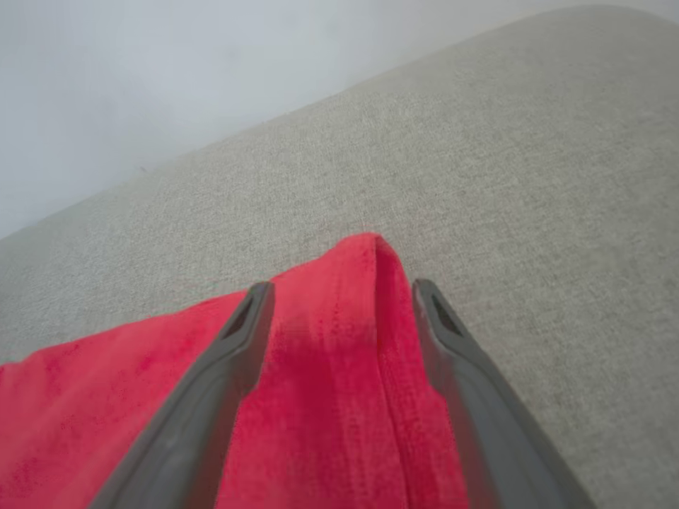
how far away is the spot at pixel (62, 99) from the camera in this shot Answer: Close to 16.8 inches.
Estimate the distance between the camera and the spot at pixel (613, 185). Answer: Roughly 5.5 inches.
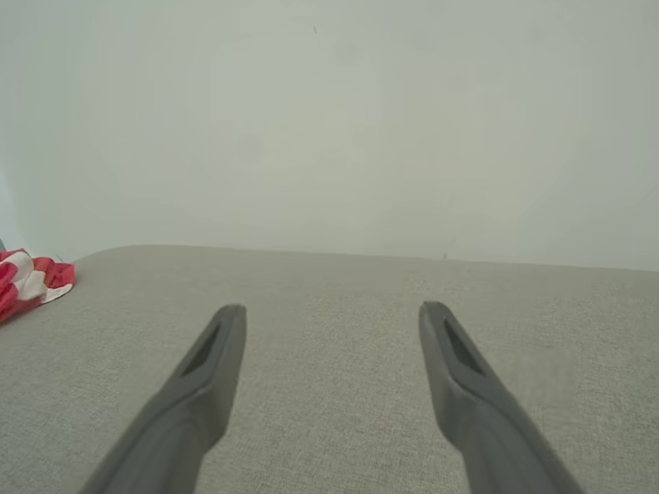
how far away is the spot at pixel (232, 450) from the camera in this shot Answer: Close to 9.7 inches.
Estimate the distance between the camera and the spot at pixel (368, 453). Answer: Roughly 9.1 inches.
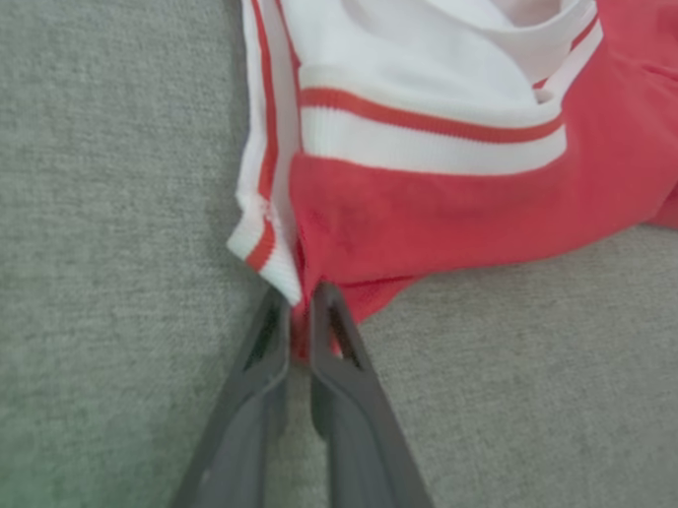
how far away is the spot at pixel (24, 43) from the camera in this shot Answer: Close to 3.5 inches.
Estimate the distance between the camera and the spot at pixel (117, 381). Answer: Roughly 3.1 inches.
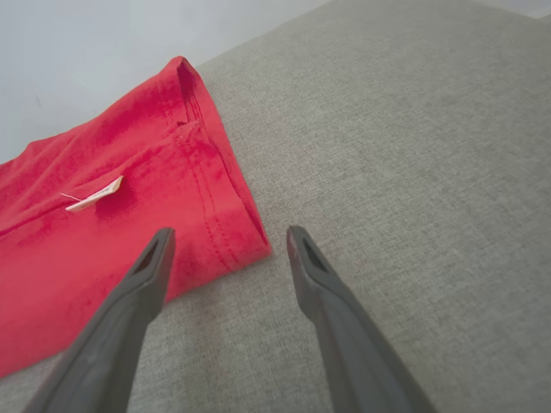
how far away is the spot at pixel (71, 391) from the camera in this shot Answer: Close to 2.0 inches.
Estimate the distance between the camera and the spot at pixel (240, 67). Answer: Roughly 9.8 inches.
